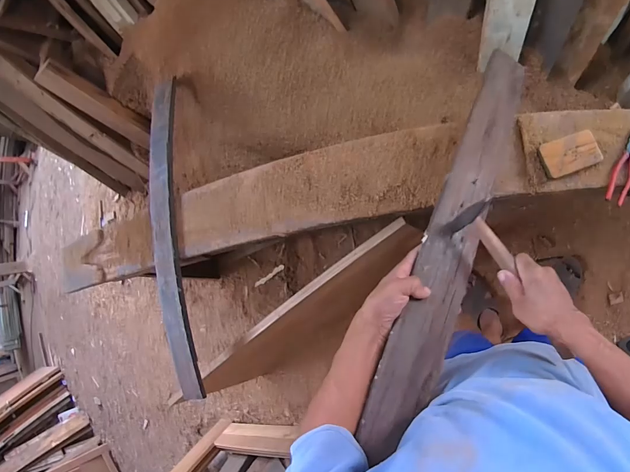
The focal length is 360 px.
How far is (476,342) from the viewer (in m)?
0.761

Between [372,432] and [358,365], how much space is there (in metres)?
0.093

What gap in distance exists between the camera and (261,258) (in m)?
1.589

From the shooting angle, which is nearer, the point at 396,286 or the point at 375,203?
the point at 396,286

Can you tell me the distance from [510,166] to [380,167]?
26.7 centimetres

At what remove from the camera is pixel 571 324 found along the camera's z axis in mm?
359

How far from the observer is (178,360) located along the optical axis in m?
0.931

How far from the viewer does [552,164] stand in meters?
0.571

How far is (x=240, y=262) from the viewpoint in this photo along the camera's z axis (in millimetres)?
1625

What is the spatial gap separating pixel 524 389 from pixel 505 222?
100.3 cm

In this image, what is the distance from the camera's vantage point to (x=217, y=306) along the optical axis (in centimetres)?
175.5

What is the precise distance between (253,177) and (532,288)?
2.216ft

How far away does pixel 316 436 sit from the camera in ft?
1.263

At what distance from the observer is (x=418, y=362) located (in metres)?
0.458

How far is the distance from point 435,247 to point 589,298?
3.156 feet

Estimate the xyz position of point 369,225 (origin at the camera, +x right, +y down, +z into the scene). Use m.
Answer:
(0.210, -0.040, 1.398)

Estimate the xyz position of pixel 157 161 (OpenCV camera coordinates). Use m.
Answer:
(-0.485, -0.230, 1.003)

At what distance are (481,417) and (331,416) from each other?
0.652 ft

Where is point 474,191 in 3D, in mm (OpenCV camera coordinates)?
(258, -79, 554)
